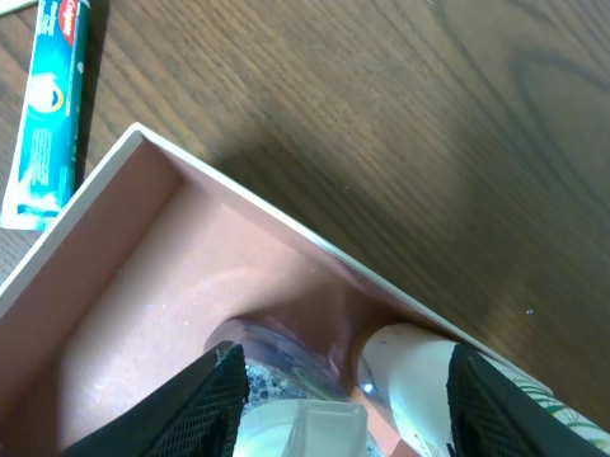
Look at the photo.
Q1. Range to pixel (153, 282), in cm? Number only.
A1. 23

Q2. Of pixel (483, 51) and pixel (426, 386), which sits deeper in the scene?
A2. pixel (483, 51)

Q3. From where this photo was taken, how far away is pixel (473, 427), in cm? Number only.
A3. 8

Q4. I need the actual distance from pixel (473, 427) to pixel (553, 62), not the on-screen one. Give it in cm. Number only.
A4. 29

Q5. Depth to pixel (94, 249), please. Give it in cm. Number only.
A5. 18

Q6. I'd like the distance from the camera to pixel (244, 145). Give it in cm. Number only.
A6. 25

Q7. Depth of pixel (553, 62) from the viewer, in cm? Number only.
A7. 27

